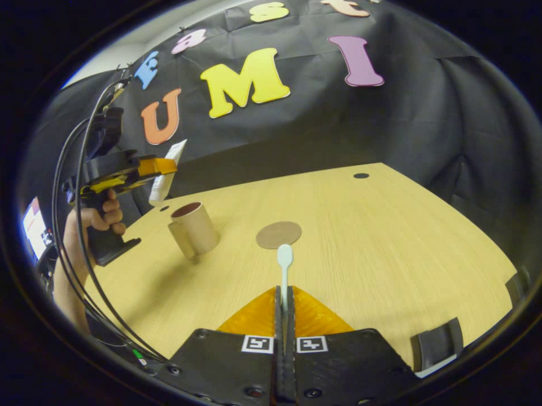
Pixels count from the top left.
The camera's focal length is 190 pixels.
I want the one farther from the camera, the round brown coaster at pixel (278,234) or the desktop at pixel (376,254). It's the round brown coaster.
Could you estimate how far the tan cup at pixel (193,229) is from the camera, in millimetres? Somewhere near 318 mm.
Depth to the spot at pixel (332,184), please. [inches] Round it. Depth: 20 in.
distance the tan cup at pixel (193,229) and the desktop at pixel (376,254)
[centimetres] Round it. I get 32 cm.
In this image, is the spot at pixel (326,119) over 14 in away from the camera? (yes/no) Yes.
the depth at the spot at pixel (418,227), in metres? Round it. Roughly 0.23 m.
